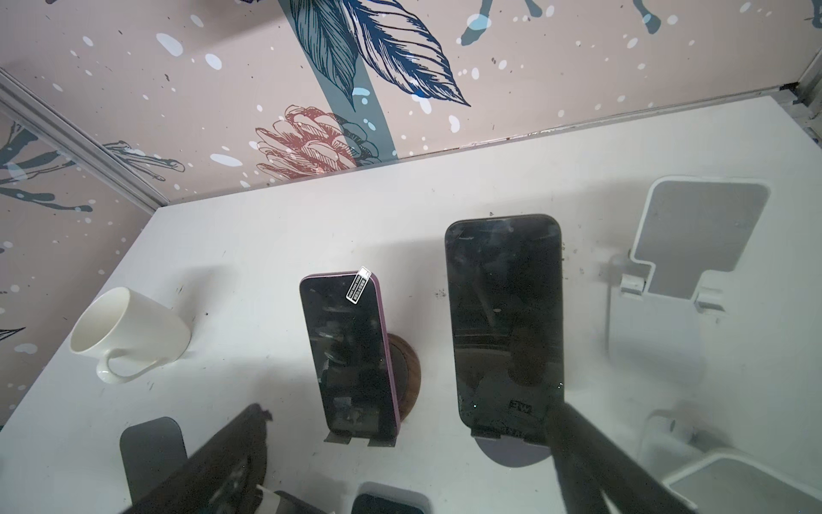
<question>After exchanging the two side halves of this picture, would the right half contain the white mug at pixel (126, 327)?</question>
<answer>yes</answer>
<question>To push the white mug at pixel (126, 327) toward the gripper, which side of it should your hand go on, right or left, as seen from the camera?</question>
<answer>left</answer>
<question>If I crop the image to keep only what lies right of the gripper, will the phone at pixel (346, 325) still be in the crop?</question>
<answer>no</answer>
